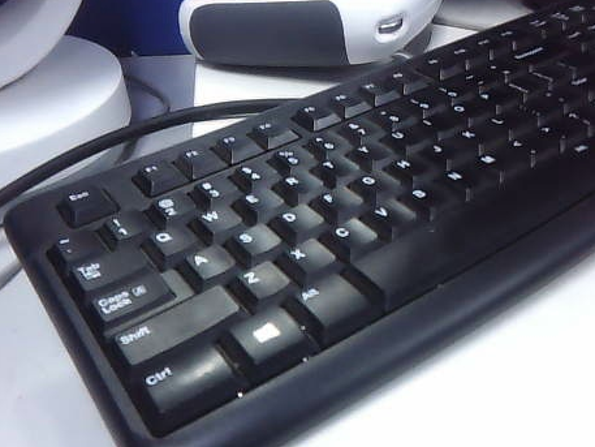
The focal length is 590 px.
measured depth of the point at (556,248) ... 21.0 cm
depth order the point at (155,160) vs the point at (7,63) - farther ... The point at (7,63)
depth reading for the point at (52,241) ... 22.3 cm
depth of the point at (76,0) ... 40.0 cm
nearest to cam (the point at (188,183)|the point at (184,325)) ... The point at (184,325)
